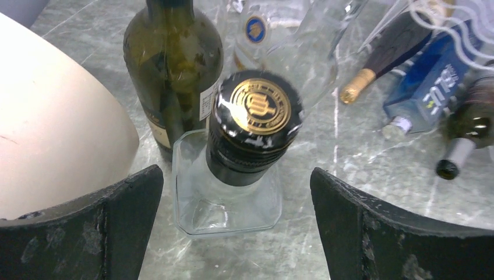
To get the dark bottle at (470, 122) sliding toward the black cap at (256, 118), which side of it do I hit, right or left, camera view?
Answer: right
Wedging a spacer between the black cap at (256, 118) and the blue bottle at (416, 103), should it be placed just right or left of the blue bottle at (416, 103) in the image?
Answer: left
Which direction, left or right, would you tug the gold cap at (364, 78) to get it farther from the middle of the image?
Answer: right
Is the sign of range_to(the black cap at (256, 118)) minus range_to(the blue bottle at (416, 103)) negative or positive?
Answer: negative
